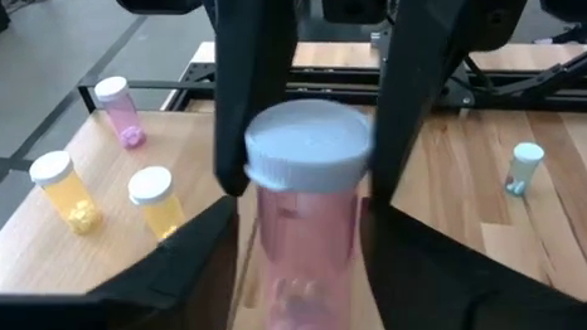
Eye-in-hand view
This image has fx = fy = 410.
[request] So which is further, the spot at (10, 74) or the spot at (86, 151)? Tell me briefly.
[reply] The spot at (10, 74) is farther.
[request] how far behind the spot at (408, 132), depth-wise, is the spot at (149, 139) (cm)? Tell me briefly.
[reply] The spot at (149, 139) sits 26.7 centimetres further back.
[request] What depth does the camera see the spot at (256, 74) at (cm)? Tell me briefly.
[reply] It's 10.2 centimetres away.
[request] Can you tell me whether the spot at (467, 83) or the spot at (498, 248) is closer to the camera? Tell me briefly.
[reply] The spot at (498, 248), it seems.
